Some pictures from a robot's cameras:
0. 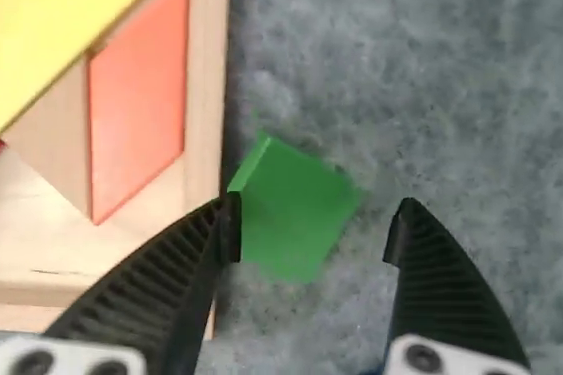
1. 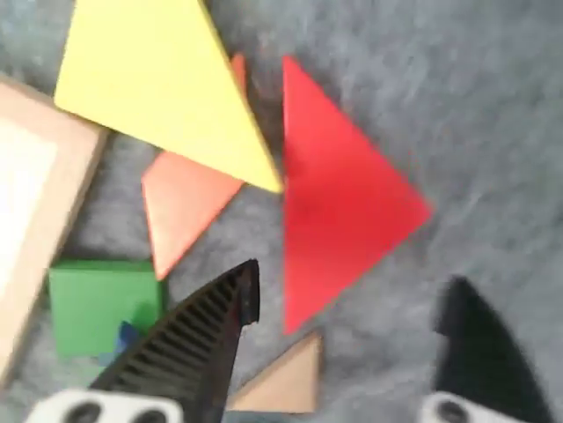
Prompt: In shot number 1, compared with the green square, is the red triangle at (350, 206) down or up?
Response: Up

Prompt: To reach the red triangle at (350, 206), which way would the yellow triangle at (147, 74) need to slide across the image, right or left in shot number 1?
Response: Right

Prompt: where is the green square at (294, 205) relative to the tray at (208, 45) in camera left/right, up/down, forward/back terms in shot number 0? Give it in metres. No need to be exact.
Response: Right 0.02 metres; down 0.04 metres; forward 0.01 metres

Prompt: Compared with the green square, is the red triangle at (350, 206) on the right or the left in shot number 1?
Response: Right

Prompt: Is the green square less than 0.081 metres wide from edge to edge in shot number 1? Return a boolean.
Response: True

